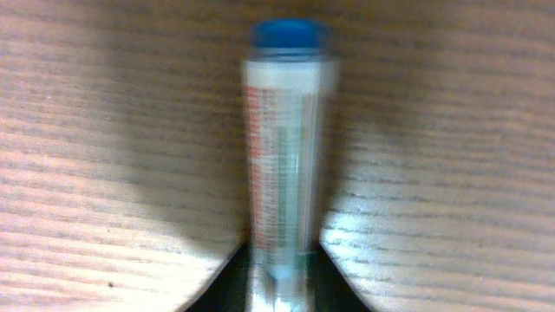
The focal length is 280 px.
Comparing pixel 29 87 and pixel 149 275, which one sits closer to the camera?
pixel 29 87

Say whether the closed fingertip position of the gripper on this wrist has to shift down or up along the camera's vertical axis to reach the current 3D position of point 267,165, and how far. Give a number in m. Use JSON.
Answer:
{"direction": "up", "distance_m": 0.031}

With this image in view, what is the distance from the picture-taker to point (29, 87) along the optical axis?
0.072m

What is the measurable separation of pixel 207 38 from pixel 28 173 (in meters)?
0.068

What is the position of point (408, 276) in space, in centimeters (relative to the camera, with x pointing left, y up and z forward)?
(-4.6, -4.3, 10.0)

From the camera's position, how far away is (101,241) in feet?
0.307

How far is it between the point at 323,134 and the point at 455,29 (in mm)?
40

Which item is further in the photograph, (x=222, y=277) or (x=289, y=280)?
(x=289, y=280)

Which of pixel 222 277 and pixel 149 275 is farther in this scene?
pixel 149 275

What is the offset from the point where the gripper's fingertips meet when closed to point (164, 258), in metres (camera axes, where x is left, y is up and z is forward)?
(0.039, -0.002, 0.001)

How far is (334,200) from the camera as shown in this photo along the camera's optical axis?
8.6 centimetres

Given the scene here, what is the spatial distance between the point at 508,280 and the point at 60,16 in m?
0.159

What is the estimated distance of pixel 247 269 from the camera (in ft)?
0.276

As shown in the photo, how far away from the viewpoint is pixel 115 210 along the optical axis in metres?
0.088

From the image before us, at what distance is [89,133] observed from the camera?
78 millimetres

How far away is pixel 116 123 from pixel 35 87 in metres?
0.021

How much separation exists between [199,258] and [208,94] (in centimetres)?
5.7

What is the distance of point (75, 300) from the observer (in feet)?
0.346

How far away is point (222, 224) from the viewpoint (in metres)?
0.091

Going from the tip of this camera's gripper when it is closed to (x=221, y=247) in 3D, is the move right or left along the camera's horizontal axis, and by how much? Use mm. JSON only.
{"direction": "left", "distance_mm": 19}

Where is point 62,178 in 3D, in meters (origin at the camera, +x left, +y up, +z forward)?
(0.065, -0.007, 0.083)

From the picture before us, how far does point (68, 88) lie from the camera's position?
0.072m

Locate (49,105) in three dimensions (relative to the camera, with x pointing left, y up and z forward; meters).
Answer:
(0.061, 0.014, 0.074)

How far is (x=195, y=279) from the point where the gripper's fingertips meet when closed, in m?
0.032

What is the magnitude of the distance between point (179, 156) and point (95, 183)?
28mm
